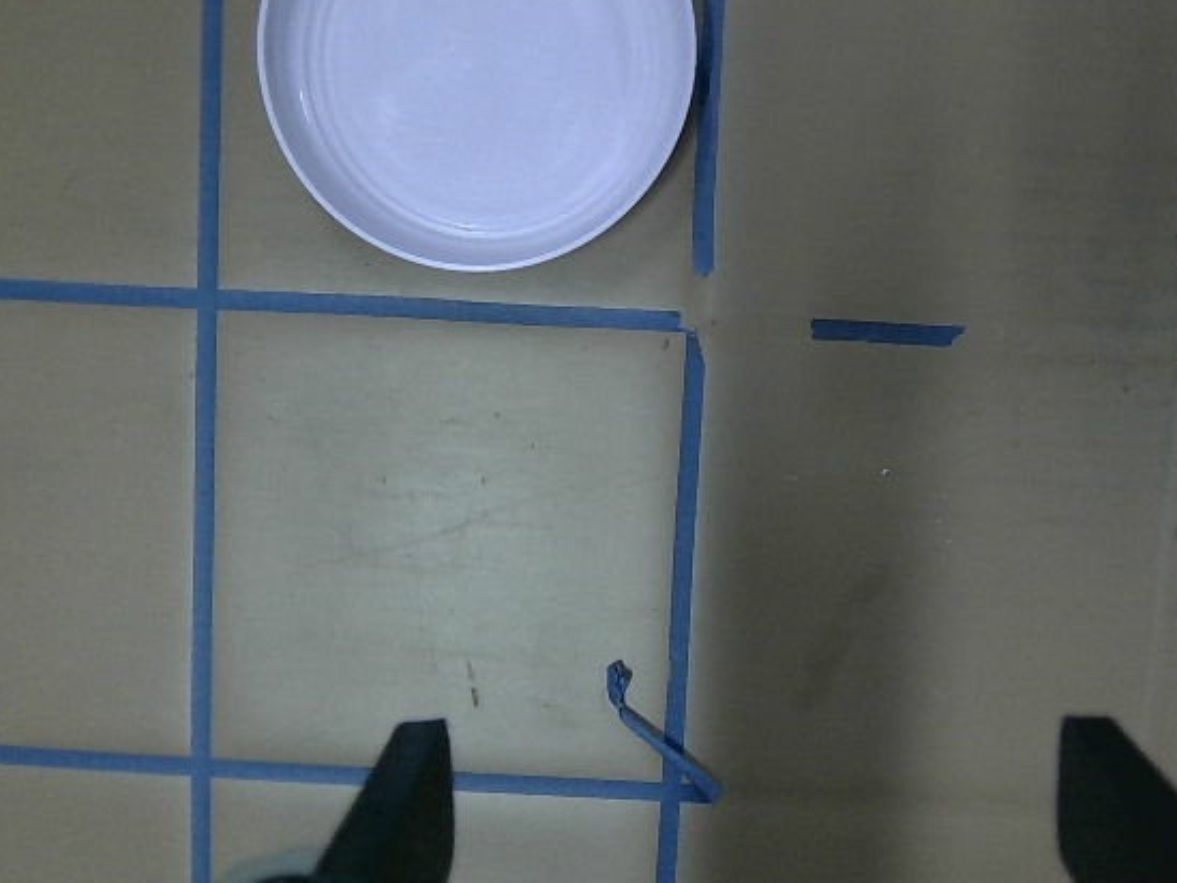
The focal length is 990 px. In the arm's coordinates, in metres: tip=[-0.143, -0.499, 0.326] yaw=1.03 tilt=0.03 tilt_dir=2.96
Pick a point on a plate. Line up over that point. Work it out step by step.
Plate: at (479, 35)
Going straight down, the gripper lands at: (715, 433)
Error right in the image ≈ -0.111 m
Error up in the image ≈ 0.194 m
Image right, in the arm's axes = (cos(yaw), sin(yaw)) = (cos(1.03), sin(1.03)) = (0.515, 0.857)
Image up, in the arm's axes = (-sin(yaw), cos(yaw)) = (-0.857, 0.515)
Move = error right × image right + error up × image up = -0.111 × (0.515, 0.857) + 0.194 × (-0.857, 0.515) = (-0.223, 0.005) m
Target = tip + move = (-0.143, -0.499) + (-0.223, 0.005) = (-0.366, -0.494) m
Distance to move = √((-0.223)² + 0.005²) = 0.223 m
Already lined up (within 0.02 m)? 0.223 ≥ 0.02, so no
